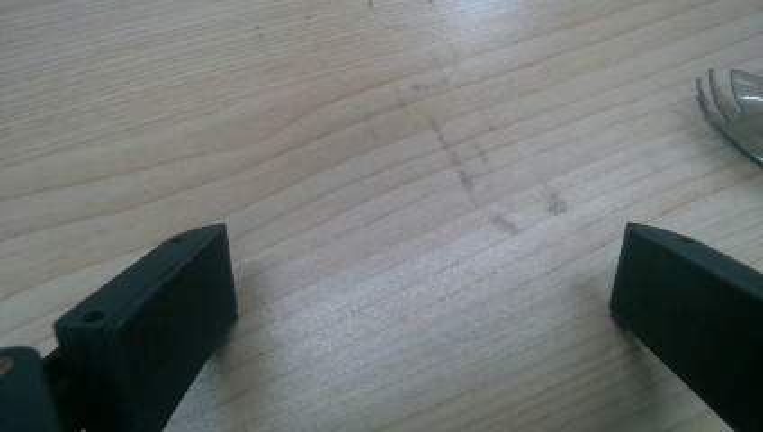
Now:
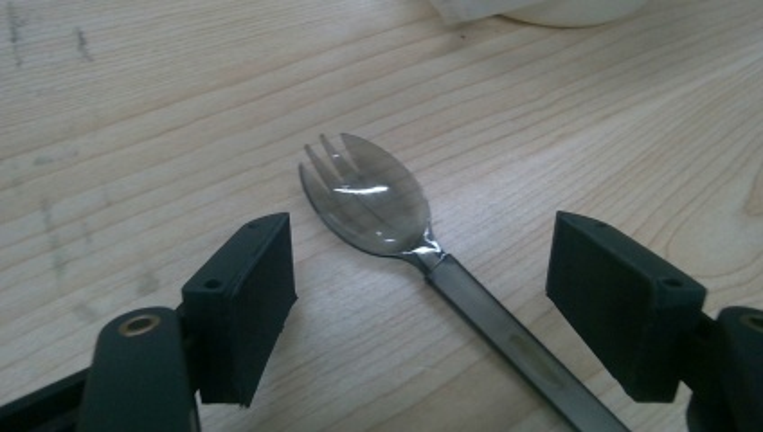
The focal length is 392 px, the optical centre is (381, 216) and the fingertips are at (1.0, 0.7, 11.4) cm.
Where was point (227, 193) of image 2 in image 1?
[604, 126]
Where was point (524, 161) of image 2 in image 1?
out of view
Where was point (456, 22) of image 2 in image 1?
out of view
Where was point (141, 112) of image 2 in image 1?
[493, 48]
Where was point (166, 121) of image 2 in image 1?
[520, 57]
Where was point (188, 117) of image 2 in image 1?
[540, 55]
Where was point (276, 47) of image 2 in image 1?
out of view
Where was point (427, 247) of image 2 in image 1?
out of view
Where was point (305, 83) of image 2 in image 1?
[646, 28]
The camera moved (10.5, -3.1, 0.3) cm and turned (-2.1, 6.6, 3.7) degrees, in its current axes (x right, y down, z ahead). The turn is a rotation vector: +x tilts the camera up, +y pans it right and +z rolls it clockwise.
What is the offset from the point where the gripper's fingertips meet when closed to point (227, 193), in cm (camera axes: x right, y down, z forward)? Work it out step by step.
Match in image 1: (604, 126)
Lens distortion: small
With the camera's turn undone = (604, 126) rotated by (2.1, -6.6, -3.7) degrees = (543, 104)
Parallax in x = 543 - 227 = 316 px
Pixels from centre = 543 - 381 = 162 px
Depth = (focal length × move right - pixels from centre × move ahead) / parallax = (392 × 10.5 - 162 × 0.3) / 316 = (4116 - 48.6) / 316 = 4067.4 / 316 = 12.9 cm
Right of the camera = (x - centre x) × depth / focal length = (227 - 381) × 12.9 / 392 = -5.1 cm
Down from the camera = (y - centre y) × depth / focal length = (193 - 216) × 12.9 / 392 = -0.8 cm
Offset = (right, down, depth) - fingertips = (-5.1, -0.8, 12.9) - (1.0, 0.7, 11.4) = (-6.1, -1.5, 1.5) cm
Would the fingertips close on that exact spot? no
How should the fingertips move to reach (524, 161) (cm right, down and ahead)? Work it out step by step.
Match in image 1: out of view, so can't triangulate
Estimated depth ≈ 14.4 cm
Right of the camera = (x - centre x) × depth / focal length = (524 - 381) × 14.4 / 392 = 5.3 cm
Down from the camera = (y - centre y) × depth / focal length = (161 - 216) × 14.4 / 392 = -2.0 cm
Offset = (right, down, depth) - fingertips = (5.3, -2.0, 14.4) - (1.0, 0.7, 11.4) = (4.3, -2.7, 3.0) cm
Would the fingertips close on that exact spot? no
